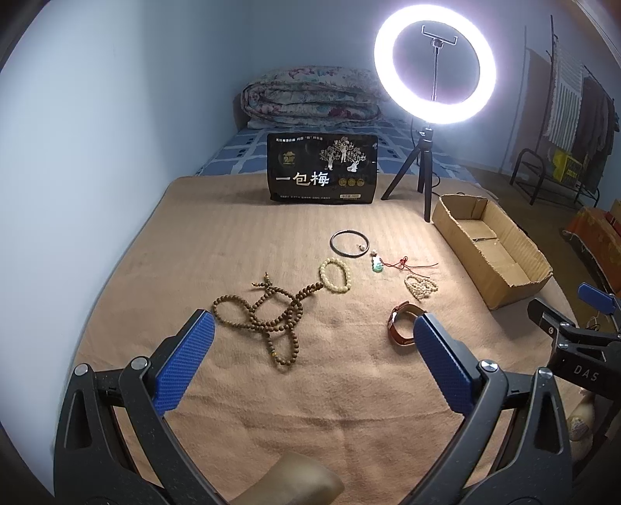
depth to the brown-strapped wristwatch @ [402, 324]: 30.0 centimeters
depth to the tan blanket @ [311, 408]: 22.1 centimeters
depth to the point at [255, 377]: 24.8 centimeters
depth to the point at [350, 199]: 52.1 centimeters
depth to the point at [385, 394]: 22.9 centimeters
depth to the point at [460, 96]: 34.0 centimeters
